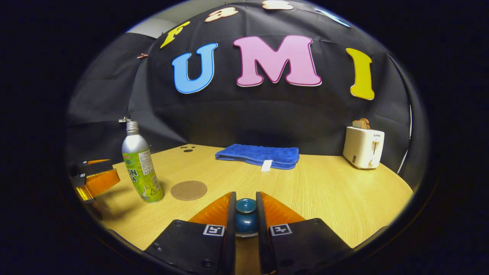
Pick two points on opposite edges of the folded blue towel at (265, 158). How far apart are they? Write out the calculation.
Physical span ≈ 36.1 cm
Opposite edges: (215, 155), (298, 160)
Apparent span = √((298 - 215)² + (160 - 155)²) = 83 px
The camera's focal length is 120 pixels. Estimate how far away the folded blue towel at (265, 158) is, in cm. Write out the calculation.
Depth = focal length × physical span / apparent span = 120 × 36.1 / 83 = 52.2 cm
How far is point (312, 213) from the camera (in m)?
0.175
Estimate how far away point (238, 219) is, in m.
0.092
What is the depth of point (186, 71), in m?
0.566
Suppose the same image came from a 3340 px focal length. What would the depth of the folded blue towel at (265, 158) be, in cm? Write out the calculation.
Depth = focal length × physical span / apparent span = 3340 × 36.1 / 83 = 1452.7 cm
